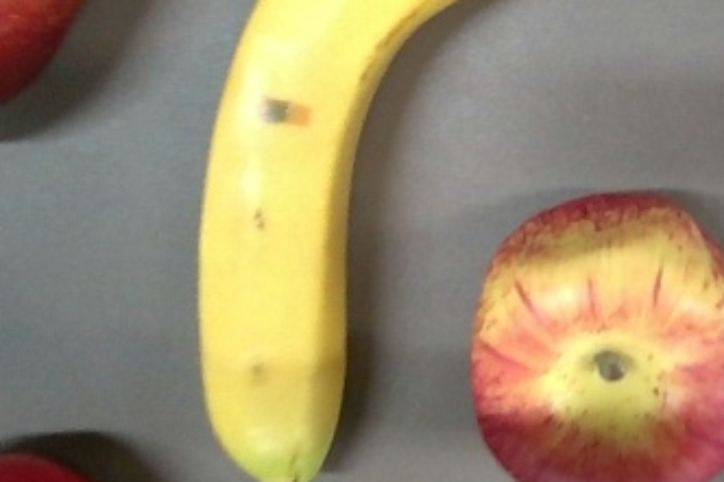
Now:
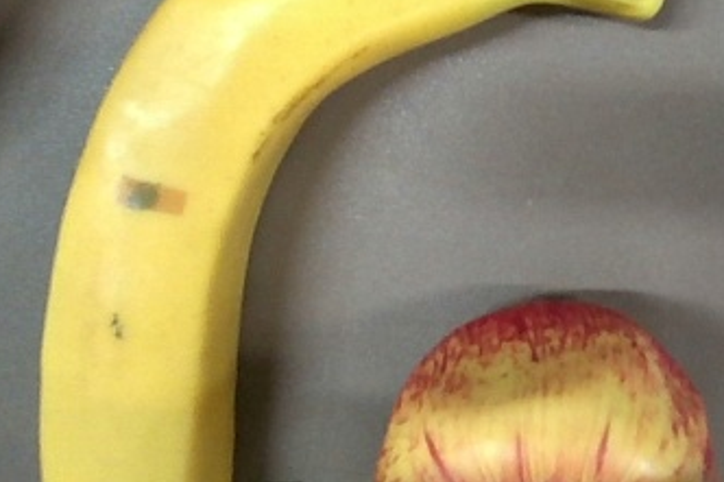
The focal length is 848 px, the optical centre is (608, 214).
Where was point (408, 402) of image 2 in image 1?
[498, 264]
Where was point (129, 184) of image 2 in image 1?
[266, 102]
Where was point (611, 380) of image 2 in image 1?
[662, 237]
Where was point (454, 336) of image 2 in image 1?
[530, 222]
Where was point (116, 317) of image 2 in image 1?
[259, 212]
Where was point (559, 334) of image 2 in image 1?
[617, 212]
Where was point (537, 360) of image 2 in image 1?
[600, 229]
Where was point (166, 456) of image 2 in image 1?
[300, 328]
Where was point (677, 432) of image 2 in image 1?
[716, 277]
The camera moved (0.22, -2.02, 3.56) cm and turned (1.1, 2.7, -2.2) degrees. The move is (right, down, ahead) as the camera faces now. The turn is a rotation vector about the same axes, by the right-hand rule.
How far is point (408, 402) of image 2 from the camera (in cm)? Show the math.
Same point in image 1: (498, 264)
Lens distortion: small
Corrected for the turn = (498, 264) rotated by (-1.1, -2.7, 2.2) degrees = (455, 276)
Disparity in y = 276 - 402 = -126 px
Pixels from centre = 276 - 214 = 62 px
Depth = (focal length * move down - pixels from centre * move ahead) / disparity = (848 * (-2.02) - 62 * 3.56) / (-126) = (-1712.96 - 220.72) / (-126) = -1933.68 / (-126) = 15.3 cm
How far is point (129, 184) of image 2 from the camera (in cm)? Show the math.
Same point in image 1: (266, 102)
Lens distortion: small
Corrected for the turn = (266, 102) rotated by (-1.1, -2.7, 2.2) degrees = (224, 102)
Disparity in x = 224 - 129 = 95 px
Pixels from centre = 224 - 608 = -384 px
Depth = (focal length * move right - pixels from centre * move ahead) / disparity = (848 * 0.22 - (-384) * 3.56) / 95 = (186.56 - (-1367.04)) / 95 = 1553.6 / 95 = 16.4 cm
